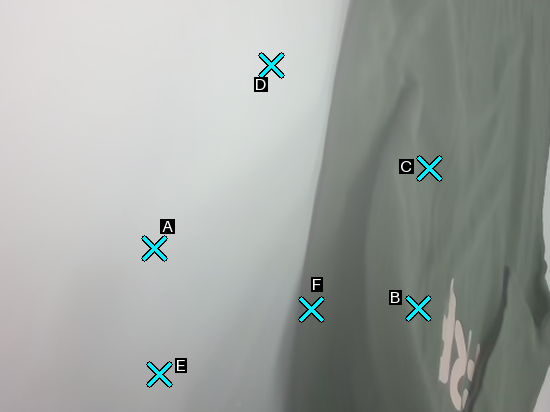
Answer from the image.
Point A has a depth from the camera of 16 centimeters.
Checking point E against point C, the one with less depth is point E.
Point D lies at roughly 20 centimeters from the camera.
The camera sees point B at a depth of 31 centimeters.
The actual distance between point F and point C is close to 13 centimeters.
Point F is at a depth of 22 centimeters.
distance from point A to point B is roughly 19 centimeters
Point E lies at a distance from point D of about 10 centimeters.
